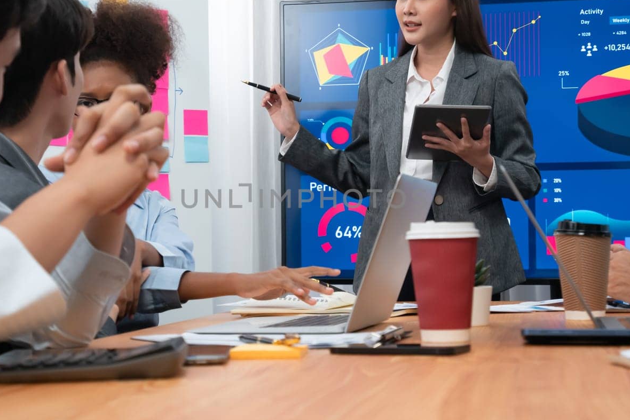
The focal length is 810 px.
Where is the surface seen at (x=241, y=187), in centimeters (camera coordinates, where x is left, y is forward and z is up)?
(34, 371, 11)

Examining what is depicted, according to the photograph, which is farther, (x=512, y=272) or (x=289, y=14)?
(x=289, y=14)

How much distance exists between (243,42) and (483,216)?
1743mm

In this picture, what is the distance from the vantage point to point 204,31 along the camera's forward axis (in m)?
3.30

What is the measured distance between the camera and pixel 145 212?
2.25 m

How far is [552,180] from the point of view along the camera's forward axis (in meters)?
3.17

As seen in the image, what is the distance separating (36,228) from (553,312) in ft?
3.41

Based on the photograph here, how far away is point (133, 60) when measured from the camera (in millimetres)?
2160

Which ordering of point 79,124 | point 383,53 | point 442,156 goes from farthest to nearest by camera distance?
point 383,53, point 442,156, point 79,124

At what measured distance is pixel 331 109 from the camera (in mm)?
3364

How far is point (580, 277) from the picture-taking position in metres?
1.22

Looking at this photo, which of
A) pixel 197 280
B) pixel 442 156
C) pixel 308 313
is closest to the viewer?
pixel 308 313

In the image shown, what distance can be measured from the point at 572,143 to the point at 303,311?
2026mm

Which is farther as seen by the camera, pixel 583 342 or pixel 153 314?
pixel 153 314

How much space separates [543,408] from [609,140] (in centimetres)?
286

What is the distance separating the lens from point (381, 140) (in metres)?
2.69

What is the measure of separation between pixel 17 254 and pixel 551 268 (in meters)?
2.76

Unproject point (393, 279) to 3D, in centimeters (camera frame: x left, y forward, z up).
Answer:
(-11, 117, -10)

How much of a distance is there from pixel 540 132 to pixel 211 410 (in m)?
2.86

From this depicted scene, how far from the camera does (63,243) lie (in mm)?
684

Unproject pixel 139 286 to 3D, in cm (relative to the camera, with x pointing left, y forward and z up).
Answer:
(36, 165, -16)

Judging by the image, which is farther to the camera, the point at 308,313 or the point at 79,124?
the point at 308,313

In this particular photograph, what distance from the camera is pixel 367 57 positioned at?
11.0 feet
